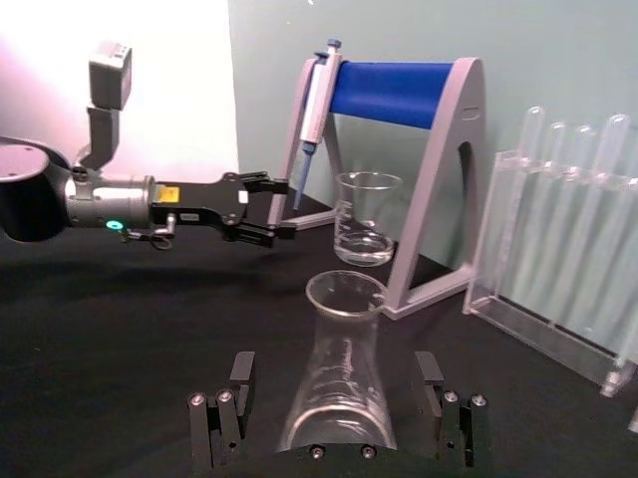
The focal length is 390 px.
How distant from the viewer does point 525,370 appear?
369 mm

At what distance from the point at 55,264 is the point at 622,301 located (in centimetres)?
67.6

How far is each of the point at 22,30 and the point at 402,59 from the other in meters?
0.773

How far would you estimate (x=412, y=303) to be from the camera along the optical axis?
0.451 metres

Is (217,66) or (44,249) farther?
(217,66)

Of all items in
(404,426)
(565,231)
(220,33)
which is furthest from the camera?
(220,33)

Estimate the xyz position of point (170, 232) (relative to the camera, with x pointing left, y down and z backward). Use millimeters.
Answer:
(143, -7, -385)

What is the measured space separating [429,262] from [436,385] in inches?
17.72

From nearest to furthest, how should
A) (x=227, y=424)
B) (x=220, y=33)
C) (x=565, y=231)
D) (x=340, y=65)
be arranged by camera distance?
(x=227, y=424), (x=565, y=231), (x=340, y=65), (x=220, y=33)

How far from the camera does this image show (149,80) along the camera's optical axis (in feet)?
3.061

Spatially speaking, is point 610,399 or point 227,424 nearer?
point 227,424

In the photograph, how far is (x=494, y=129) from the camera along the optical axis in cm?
46.5

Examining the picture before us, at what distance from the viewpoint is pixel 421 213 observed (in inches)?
16.19

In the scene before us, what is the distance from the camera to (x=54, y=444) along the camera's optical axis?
0.930 feet

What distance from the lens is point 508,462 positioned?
0.283 metres

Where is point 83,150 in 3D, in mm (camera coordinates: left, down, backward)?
(215, -81, -358)

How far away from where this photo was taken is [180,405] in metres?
0.319

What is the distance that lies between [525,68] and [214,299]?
0.432 metres

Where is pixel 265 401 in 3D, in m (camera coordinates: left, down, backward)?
(0.043, 0.136, -0.326)

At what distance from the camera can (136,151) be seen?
98.1 centimetres

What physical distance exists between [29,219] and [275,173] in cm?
63.5

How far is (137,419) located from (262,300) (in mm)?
192

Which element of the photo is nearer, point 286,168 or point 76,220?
point 76,220
